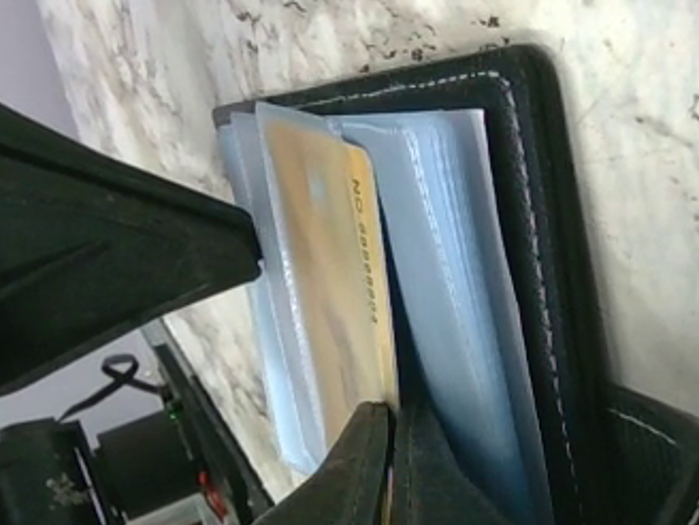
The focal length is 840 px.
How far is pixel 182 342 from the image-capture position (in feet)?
1.718

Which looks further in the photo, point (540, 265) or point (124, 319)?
point (124, 319)

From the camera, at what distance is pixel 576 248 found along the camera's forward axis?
95 millimetres

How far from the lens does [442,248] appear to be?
109 mm

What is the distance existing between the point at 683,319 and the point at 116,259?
0.155 m

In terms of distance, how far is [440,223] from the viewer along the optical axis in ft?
0.352

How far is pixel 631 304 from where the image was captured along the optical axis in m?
0.091

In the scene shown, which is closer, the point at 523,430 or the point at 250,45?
the point at 523,430

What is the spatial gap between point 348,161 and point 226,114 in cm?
9.9

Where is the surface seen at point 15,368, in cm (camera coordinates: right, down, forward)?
(-8.3, 2.7, 21.8)

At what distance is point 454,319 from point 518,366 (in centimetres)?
1.2

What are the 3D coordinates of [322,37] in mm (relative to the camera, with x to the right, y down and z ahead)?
(-4, -40, 152)

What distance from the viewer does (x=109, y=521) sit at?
53.7 cm

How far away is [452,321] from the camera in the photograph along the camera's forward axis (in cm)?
11.2

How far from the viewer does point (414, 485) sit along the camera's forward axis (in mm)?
99

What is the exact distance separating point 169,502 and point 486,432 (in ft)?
1.598

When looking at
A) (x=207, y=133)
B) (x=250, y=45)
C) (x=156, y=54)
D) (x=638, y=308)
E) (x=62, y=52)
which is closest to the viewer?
(x=638, y=308)

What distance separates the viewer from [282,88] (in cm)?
18.3

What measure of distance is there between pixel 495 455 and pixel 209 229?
115mm

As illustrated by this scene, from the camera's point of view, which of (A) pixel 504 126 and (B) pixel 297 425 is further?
(B) pixel 297 425

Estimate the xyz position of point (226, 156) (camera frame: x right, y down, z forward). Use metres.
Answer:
(-0.032, -0.028, 0.229)

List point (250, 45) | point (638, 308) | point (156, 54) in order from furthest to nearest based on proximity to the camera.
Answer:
point (156, 54) > point (250, 45) > point (638, 308)

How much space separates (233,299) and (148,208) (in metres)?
0.117
